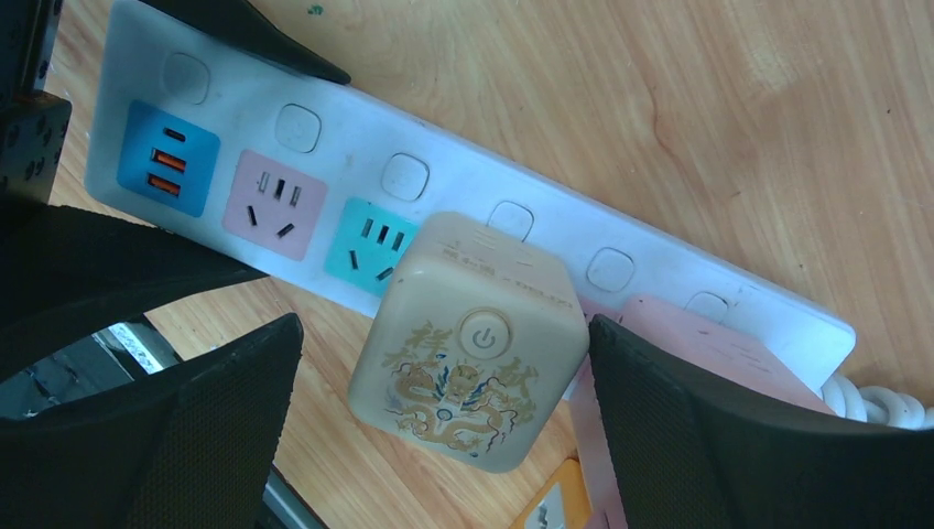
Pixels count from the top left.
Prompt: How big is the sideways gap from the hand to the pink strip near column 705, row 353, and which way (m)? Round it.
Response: 0.08 right

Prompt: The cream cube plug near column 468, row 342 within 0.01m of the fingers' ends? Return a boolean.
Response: false

